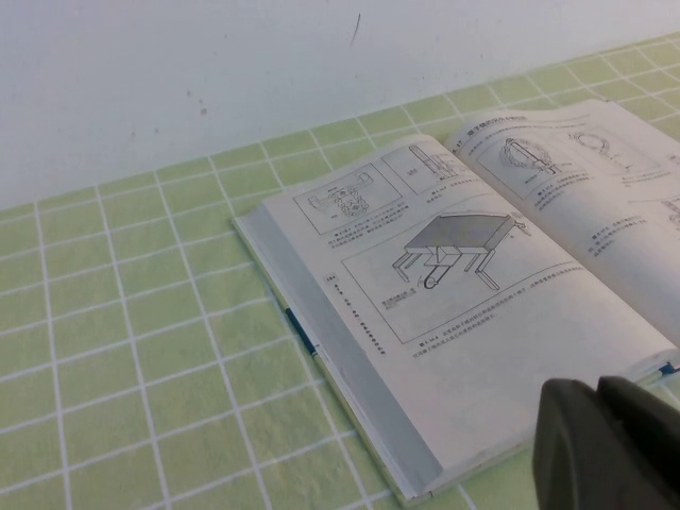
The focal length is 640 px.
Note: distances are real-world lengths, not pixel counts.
The distance separating pixel 150,429 and pixel 52,89 is roughly 267 mm.
Pixel 664,81 has a depth from the camera of 651 mm.
Looking through the camera, pixel 379,268 is about 445 mm away.
